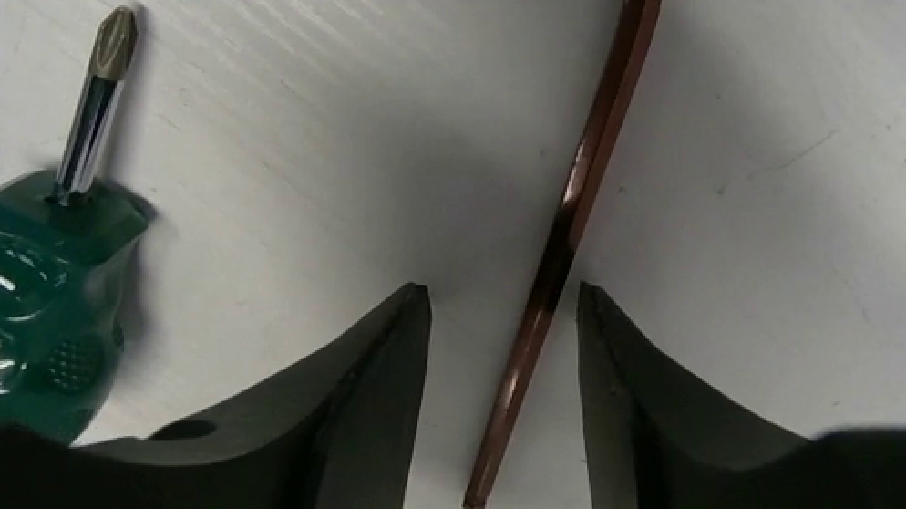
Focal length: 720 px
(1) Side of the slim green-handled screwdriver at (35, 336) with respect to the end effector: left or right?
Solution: left
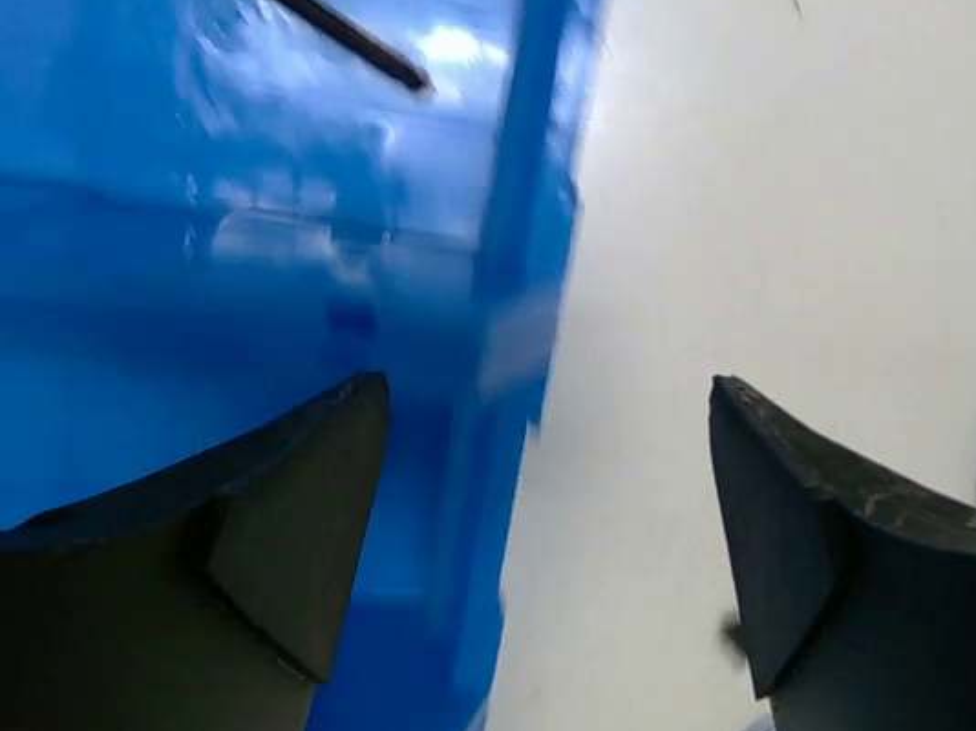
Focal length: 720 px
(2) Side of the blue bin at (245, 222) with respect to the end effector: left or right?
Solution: left
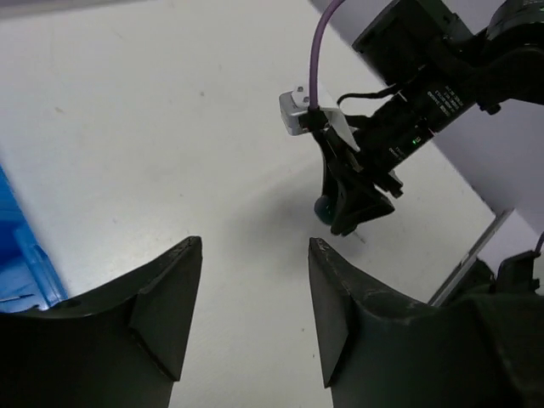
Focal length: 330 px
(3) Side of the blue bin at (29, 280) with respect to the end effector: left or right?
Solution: left
